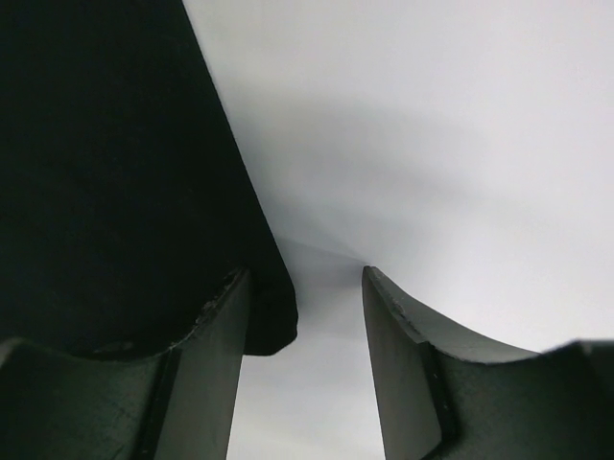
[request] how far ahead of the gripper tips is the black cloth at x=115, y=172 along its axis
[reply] Approximately 2.4 centimeters.
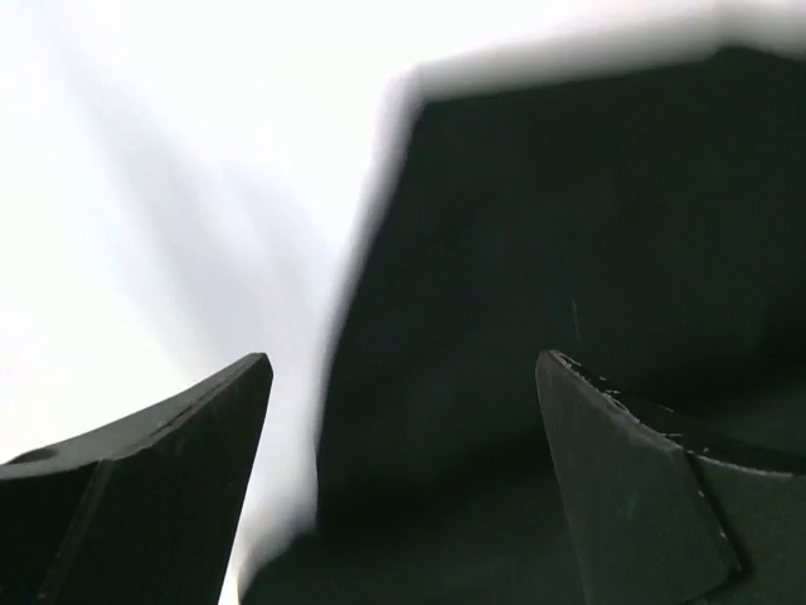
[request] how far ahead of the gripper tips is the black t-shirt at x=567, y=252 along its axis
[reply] Approximately 8.3 centimeters.
